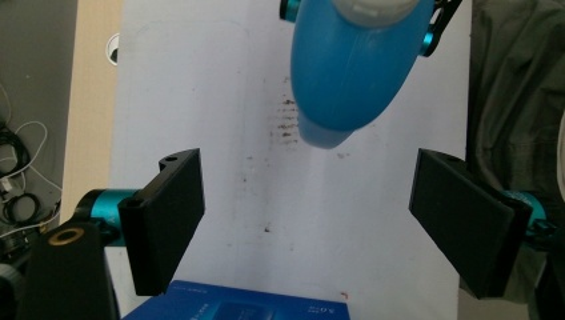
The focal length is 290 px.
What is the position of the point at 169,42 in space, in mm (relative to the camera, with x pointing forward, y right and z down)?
(429, -168, -176)

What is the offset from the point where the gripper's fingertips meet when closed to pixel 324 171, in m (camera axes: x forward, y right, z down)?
(0.286, 0.048, 0.008)

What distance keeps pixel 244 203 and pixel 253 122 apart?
116 millimetres

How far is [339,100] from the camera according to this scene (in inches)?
4.69

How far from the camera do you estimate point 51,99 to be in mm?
1192

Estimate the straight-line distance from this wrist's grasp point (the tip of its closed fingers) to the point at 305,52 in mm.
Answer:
51

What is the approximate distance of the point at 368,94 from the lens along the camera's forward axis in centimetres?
11.6

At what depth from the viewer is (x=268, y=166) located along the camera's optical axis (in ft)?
1.338

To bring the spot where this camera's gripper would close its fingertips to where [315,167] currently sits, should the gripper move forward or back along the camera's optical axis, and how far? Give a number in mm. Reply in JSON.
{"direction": "forward", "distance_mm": 288}

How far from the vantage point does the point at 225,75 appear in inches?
16.48

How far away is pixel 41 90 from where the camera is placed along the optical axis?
119.6cm

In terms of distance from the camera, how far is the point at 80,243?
2.39 inches

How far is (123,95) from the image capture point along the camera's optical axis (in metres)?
0.434

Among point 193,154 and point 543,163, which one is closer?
point 193,154

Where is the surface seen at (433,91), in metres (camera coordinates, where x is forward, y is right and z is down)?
(0.389, 0.204, -0.093)

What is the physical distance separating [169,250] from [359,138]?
0.348 m

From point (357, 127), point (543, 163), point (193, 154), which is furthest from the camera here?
point (543, 163)

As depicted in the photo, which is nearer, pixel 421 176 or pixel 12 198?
pixel 421 176

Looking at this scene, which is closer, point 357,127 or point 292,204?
point 357,127

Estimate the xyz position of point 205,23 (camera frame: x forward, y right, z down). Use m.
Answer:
(0.424, -0.113, -0.201)

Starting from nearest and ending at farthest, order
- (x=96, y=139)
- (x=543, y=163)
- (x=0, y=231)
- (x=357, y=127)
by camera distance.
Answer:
1. (x=357, y=127)
2. (x=543, y=163)
3. (x=96, y=139)
4. (x=0, y=231)

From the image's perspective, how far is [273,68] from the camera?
412mm

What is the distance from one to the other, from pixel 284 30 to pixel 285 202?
0.801ft

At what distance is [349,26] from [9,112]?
1.610 meters

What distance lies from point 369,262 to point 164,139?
33.8 cm

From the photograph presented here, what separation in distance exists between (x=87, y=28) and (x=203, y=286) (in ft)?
1.468

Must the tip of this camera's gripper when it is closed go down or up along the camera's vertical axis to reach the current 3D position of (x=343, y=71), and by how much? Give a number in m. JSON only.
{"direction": "up", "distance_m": 0.042}
